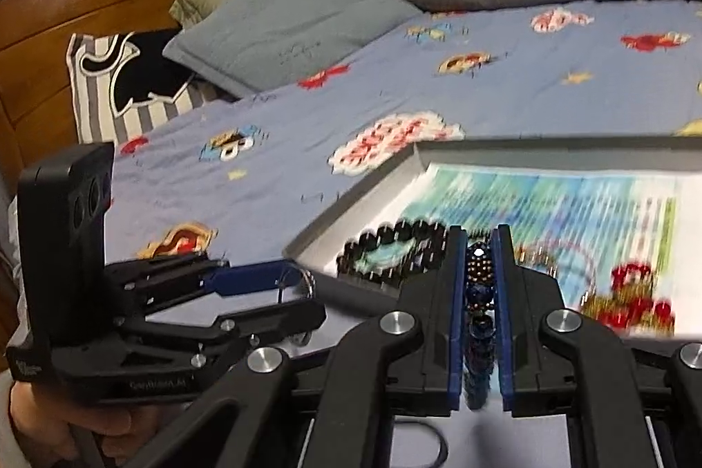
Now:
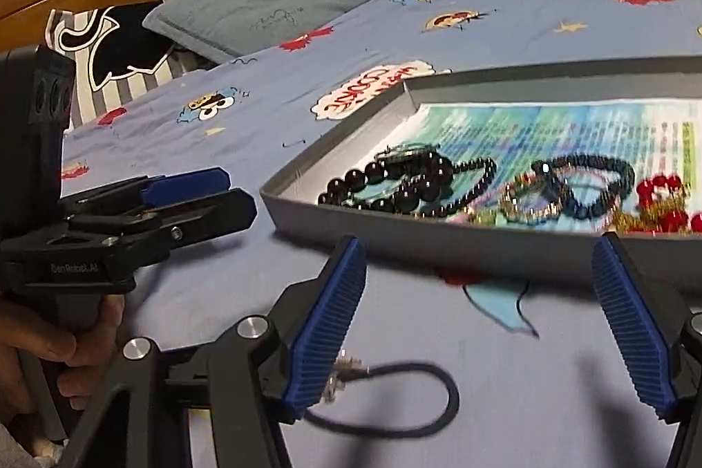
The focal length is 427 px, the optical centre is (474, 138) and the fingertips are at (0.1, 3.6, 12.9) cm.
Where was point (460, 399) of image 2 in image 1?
[447, 449]
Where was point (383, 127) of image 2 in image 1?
[394, 186]
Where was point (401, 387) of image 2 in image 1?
[401, 436]
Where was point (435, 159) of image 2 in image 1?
[440, 229]
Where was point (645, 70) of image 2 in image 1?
[636, 147]
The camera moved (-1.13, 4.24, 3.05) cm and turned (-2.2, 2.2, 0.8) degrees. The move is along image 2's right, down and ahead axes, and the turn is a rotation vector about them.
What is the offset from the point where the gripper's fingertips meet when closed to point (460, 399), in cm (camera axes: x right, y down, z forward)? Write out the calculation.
Match in image 1: (447, 449)
Lens distortion: too large to triangulate
Estimated depth ~ 13.2 cm
Right of the camera ~ -0.5 cm
Down from the camera ~ 9.3 cm
Offset = (right, down, depth) - fingertips = (-0.5, 9.3, 13.2) - (0.1, 3.6, 12.9) = (-0.6, 5.7, 0.3) cm
Between the fingers? no
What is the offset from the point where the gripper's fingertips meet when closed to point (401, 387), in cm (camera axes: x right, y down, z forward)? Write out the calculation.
Match in image 1: (401, 436)
Lens distortion: too large to triangulate
Estimated depth ~ 14.1 cm
Right of the camera ~ -2.8 cm
Down from the camera ~ 9.5 cm
Offset = (right, down, depth) - fingertips = (-2.8, 9.5, 14.1) - (0.1, 3.6, 12.9) = (-2.9, 5.9, 1.2) cm
Between the fingers? no
